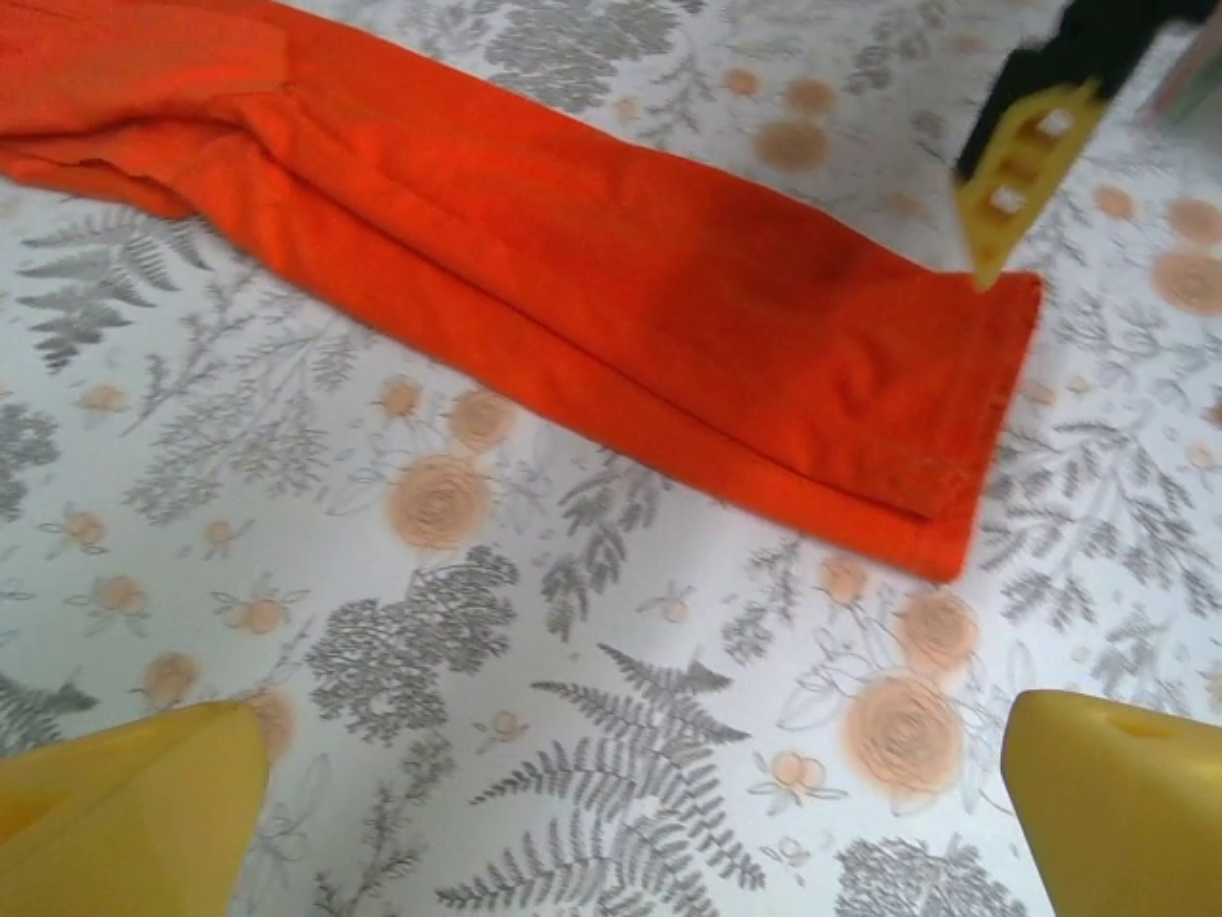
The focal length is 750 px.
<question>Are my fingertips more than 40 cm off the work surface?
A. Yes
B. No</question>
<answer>B. No</answer>
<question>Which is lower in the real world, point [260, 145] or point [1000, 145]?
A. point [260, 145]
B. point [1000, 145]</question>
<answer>A. point [260, 145]</answer>
